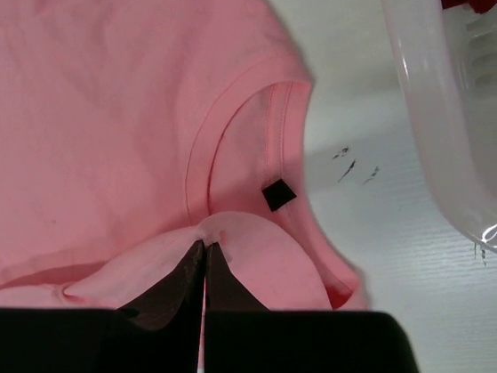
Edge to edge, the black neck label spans 0.7 inches.
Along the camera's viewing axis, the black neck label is 8.9 inches out.
